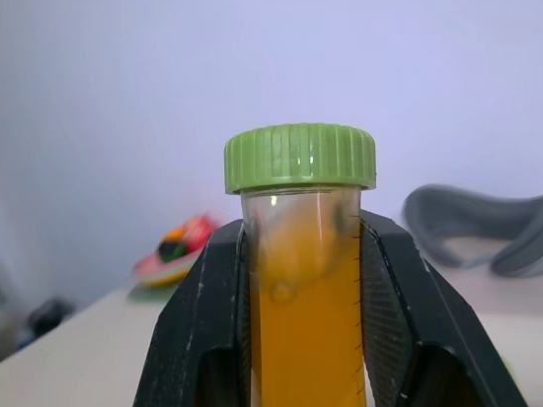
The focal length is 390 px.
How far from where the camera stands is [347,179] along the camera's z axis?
0.079m

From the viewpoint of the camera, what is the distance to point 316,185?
7.8 cm

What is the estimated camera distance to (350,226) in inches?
3.27

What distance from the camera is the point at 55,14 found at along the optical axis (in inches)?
33.18

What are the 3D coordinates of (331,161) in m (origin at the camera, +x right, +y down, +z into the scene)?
(0.012, -0.008, 0.078)

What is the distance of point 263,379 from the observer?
0.266ft

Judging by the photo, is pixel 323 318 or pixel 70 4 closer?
pixel 323 318

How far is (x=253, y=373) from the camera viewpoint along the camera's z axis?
0.082 meters

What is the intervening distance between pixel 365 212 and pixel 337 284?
21 millimetres

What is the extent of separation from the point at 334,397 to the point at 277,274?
0.029 m

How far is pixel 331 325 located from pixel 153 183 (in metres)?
0.866

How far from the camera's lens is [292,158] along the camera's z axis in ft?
0.251

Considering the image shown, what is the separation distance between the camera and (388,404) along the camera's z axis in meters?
0.071

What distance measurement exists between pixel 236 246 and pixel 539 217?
1.356ft

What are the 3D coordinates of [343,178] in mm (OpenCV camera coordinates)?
(14, -5, 79)

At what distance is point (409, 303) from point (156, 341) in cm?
4.1

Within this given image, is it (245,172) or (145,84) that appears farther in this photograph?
(145,84)

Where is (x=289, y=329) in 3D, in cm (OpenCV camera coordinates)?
(0.4, 2.6, 7.9)

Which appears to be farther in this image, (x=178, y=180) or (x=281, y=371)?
(x=178, y=180)

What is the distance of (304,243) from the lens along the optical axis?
0.258 feet
